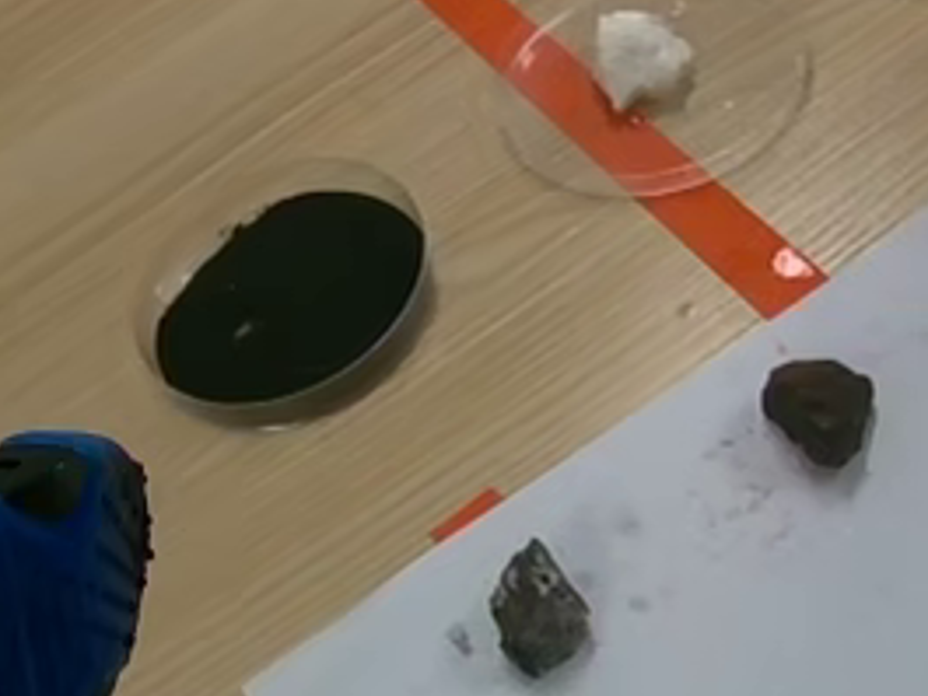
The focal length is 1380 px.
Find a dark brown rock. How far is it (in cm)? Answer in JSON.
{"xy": [810, 400], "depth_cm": 31.9}
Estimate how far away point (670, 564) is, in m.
0.33
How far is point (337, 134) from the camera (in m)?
0.43
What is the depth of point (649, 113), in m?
0.40
